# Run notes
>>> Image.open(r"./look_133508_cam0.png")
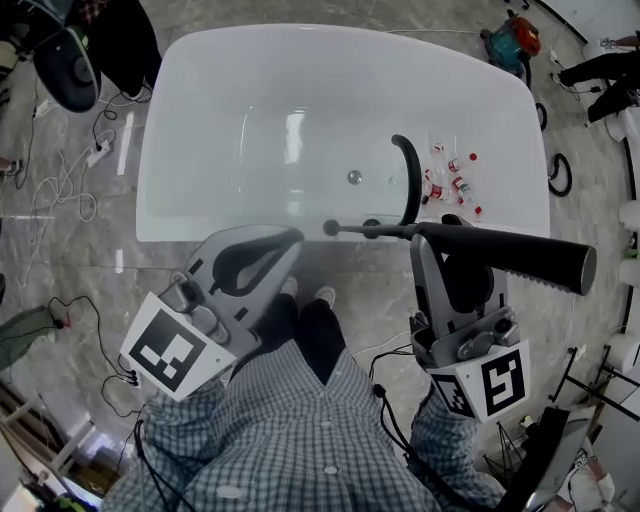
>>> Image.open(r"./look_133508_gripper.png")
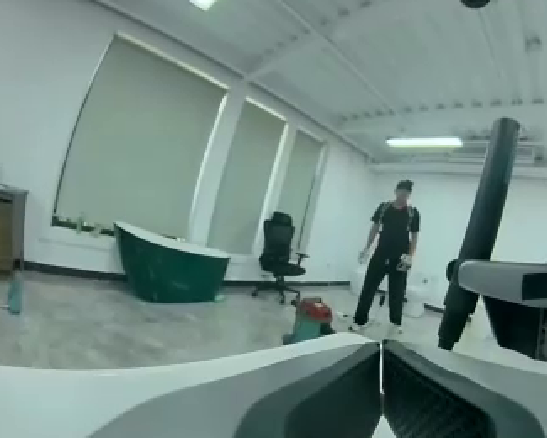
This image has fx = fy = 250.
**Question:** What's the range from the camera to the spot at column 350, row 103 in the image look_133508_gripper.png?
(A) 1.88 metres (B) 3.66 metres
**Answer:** B

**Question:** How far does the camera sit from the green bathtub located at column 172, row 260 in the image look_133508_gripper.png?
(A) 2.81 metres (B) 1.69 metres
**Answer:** A

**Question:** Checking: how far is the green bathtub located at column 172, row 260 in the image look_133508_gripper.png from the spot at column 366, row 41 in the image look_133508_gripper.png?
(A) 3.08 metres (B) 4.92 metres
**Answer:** A

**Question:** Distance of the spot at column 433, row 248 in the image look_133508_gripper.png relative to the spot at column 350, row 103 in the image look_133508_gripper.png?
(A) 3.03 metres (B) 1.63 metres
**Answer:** A

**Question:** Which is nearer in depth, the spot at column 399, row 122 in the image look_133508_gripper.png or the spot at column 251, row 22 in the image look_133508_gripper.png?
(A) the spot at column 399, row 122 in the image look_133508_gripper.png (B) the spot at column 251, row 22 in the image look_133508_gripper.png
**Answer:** B

